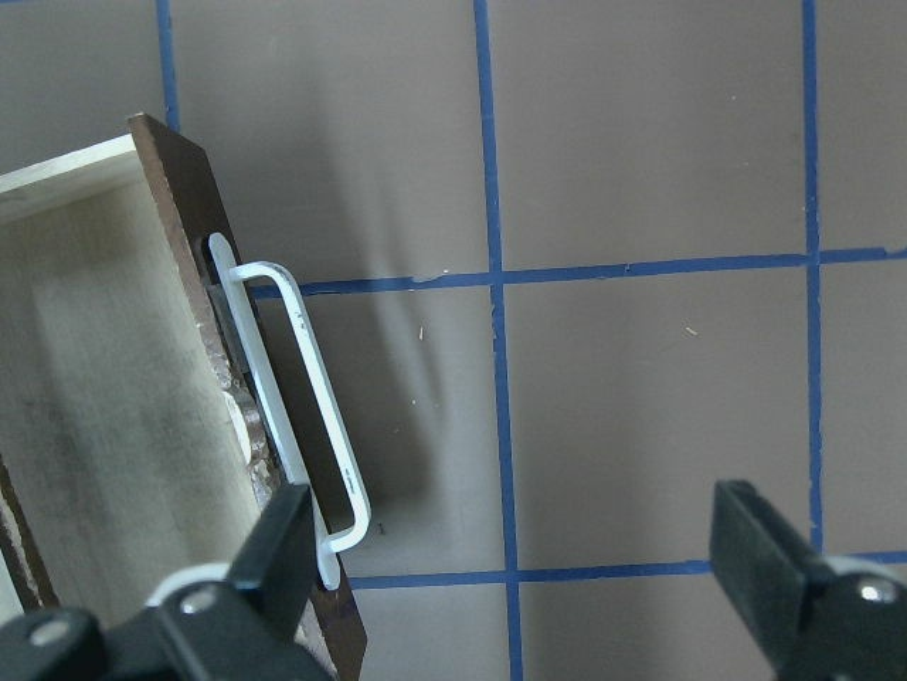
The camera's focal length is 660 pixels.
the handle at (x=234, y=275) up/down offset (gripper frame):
31 millimetres up.
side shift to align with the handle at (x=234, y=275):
137 millimetres to the left.
